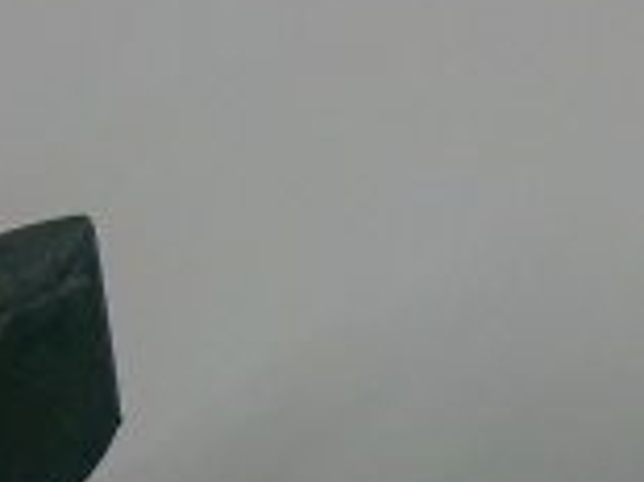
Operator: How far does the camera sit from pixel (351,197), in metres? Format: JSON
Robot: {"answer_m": 0.20}
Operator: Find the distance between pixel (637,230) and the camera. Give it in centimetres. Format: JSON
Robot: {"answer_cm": 18}
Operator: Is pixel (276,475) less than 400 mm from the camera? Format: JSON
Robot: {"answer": true}
